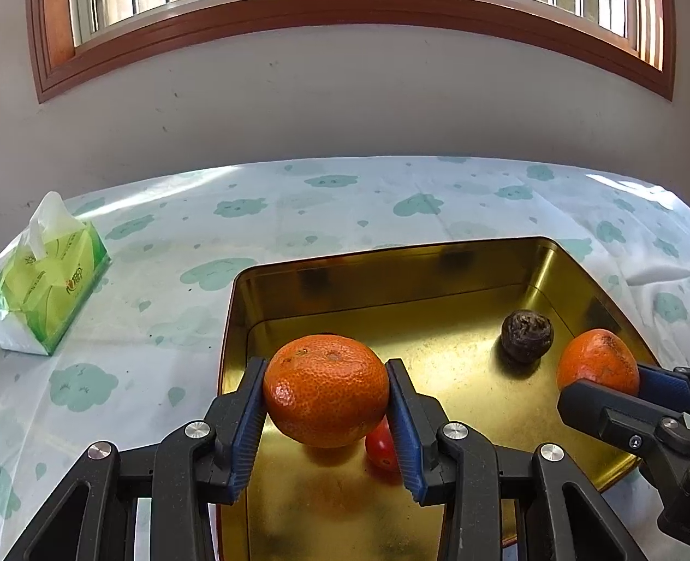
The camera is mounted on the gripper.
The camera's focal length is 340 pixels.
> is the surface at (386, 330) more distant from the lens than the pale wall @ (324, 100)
no
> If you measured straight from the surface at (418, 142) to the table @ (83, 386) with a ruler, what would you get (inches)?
My estimate is 24 inches.
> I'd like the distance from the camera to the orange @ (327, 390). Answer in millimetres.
Roughly 93 millimetres from the viewpoint.
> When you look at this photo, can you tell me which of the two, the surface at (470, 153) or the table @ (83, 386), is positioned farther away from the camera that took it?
The surface at (470, 153) lies farther out.
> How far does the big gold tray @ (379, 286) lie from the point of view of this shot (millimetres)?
Depth: 229 millimetres.
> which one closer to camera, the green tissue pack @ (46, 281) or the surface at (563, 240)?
The green tissue pack @ (46, 281) is closest.
